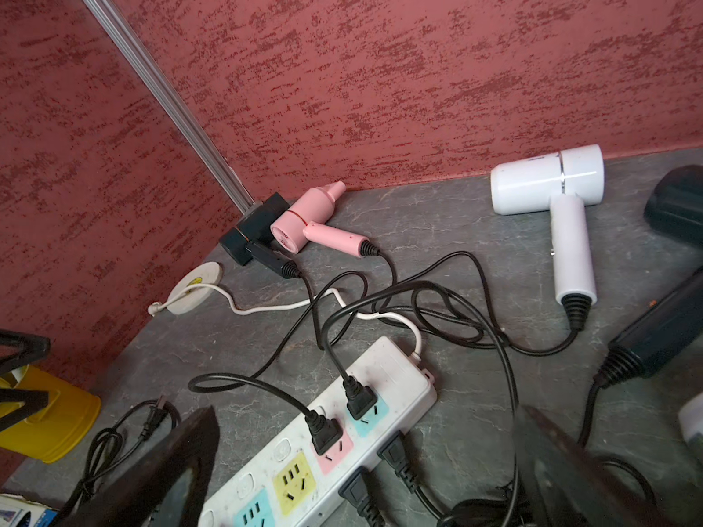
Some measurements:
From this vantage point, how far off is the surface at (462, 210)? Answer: 457mm.
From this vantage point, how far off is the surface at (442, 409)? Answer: 282mm.
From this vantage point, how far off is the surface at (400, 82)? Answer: 470mm.
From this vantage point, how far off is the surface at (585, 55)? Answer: 352mm.
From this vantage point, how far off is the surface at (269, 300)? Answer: 508mm.
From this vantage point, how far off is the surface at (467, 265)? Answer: 381mm.
